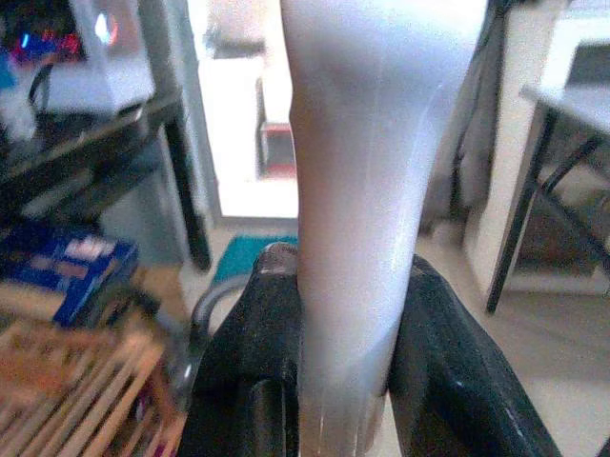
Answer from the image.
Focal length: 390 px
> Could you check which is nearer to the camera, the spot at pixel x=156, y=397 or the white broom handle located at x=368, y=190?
the white broom handle located at x=368, y=190
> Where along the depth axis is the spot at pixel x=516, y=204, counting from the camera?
101.6 cm
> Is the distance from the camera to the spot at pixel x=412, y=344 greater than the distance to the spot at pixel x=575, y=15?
no
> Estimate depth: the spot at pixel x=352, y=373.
7.4 cm
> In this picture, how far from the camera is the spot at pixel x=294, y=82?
5.9 cm
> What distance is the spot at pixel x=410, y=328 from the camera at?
7.1 cm
